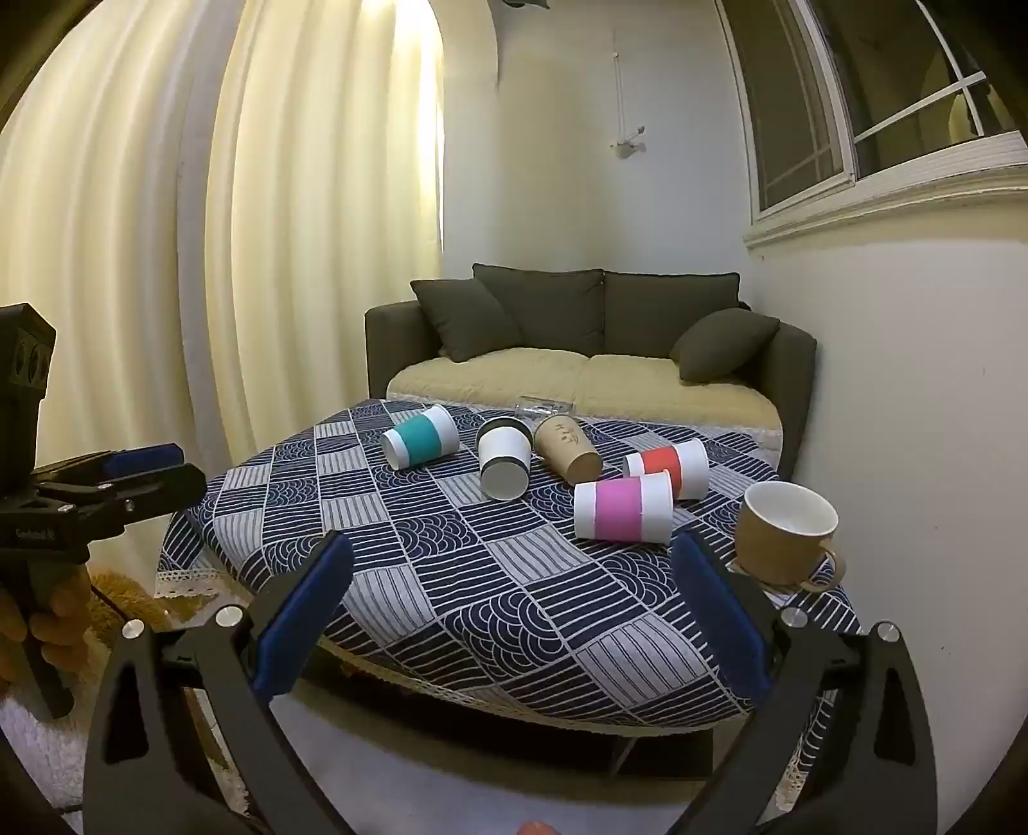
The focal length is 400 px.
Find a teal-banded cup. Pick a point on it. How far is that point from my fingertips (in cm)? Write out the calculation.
Where the fingertips would meet: pixel (513, 535), depth ≈ 12.9 cm
Teal-banded cup: pixel (430, 436), depth ≈ 52.8 cm
Forward = object depth - fingertip depth = 52.8 - 12.9 = 39.9 cm
Right of the fingertips ≈ -11.0 cm
Down from the fingertips ≈ -2.4 cm
Straight-line distance = √(forward² + right² + down²) = √(39.9² + (-11.0)² + (-2.4)²) = 41.5 cm
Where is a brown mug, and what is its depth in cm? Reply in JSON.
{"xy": [783, 555], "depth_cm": 26.2}
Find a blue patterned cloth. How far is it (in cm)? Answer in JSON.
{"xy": [480, 598], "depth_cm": 30.1}
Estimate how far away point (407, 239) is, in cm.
161.9
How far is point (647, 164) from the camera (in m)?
1.326
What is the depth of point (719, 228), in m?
1.330
